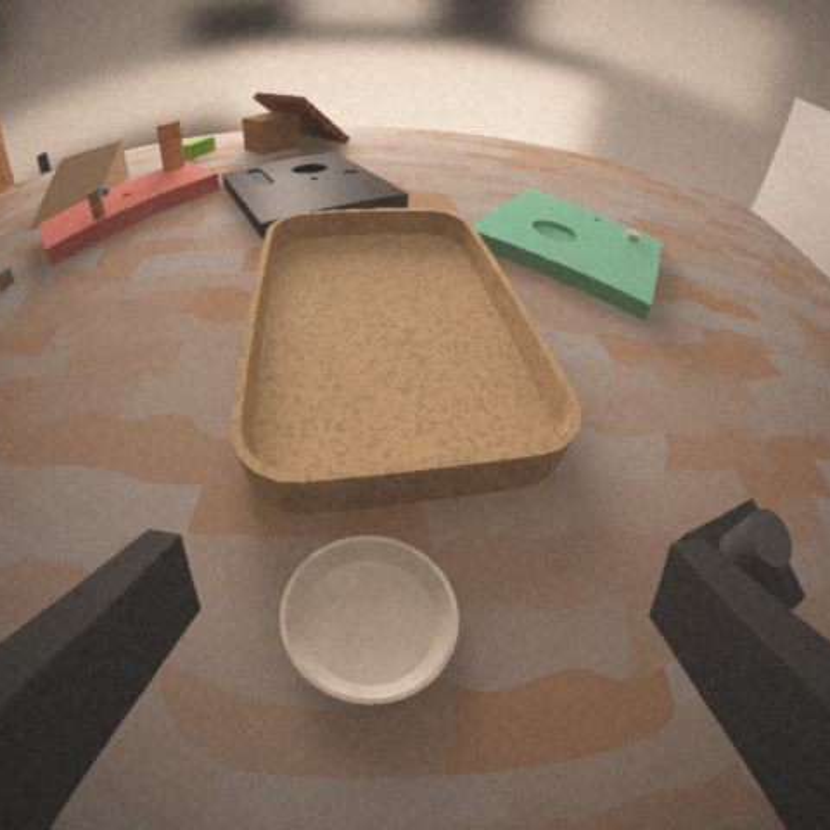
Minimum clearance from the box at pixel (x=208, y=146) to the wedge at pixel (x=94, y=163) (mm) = 93
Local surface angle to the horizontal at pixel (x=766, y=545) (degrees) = 1
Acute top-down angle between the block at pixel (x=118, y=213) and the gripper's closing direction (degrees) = 50
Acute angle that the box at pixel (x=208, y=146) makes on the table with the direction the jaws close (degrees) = 67
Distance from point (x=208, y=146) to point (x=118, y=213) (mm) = 295
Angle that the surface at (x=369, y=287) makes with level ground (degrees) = 0
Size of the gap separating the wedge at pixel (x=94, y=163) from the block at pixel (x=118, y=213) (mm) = 9
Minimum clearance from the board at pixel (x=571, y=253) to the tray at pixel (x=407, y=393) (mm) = 7
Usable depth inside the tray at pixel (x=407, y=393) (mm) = 22
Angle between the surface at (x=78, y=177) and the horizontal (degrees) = 25
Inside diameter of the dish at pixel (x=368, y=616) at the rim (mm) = 61
